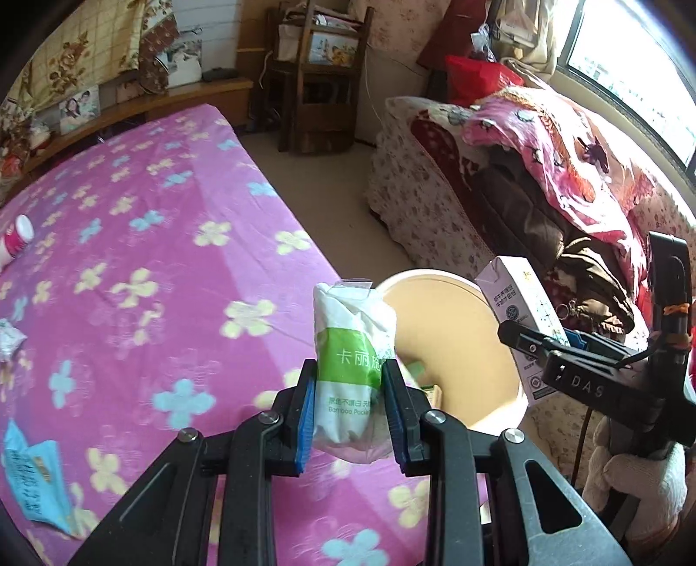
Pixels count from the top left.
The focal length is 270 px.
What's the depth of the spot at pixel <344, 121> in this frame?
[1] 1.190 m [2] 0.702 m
1
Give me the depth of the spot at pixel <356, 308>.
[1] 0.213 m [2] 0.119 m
2
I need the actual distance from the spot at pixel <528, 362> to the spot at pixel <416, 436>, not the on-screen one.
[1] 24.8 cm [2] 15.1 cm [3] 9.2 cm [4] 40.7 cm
2
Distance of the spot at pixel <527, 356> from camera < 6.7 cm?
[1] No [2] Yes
1
